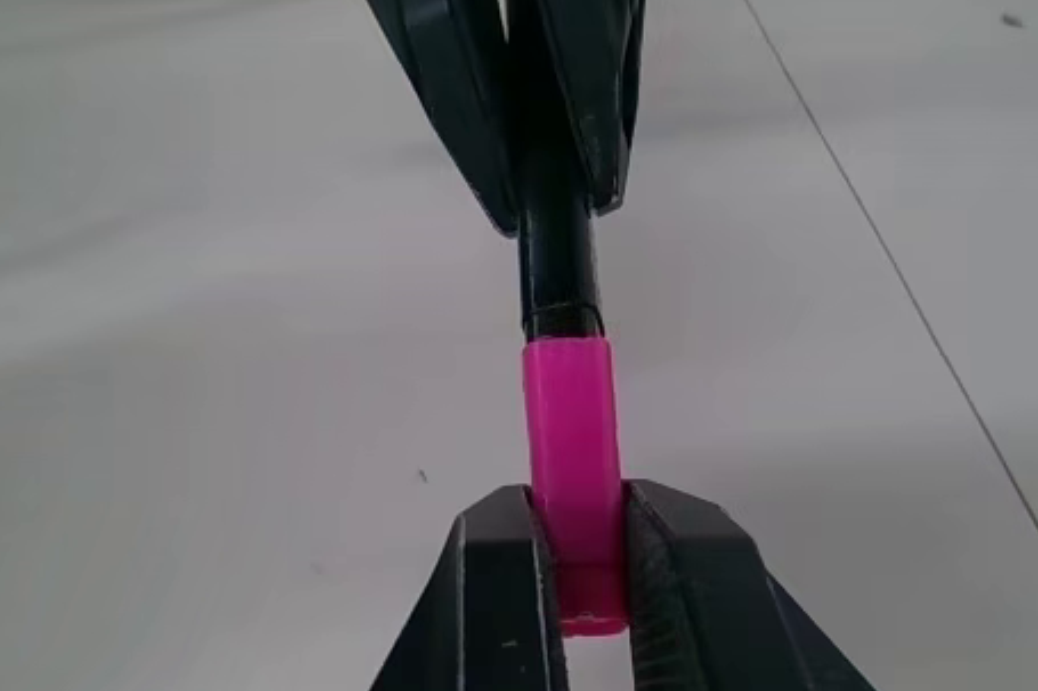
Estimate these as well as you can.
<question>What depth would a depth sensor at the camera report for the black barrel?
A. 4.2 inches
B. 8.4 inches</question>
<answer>A</answer>
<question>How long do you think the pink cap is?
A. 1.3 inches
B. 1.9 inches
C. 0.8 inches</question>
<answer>A</answer>
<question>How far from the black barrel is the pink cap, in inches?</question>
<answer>0.8 inches.</answer>
